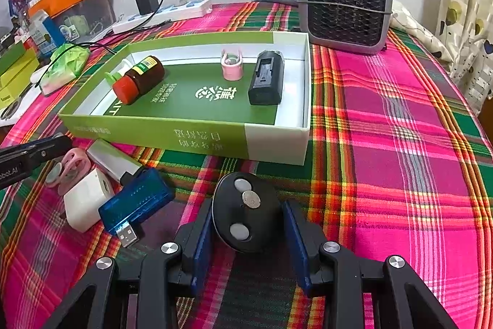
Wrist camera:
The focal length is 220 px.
Distance from camera: which is greater, the worktop at x=411, y=142 or the black puck at x=245, y=217?
Answer: The worktop is more distant.
Does the width of the black puck at x=245, y=217 exceed 0.7 inches? (Y/N)
Answer: Y.
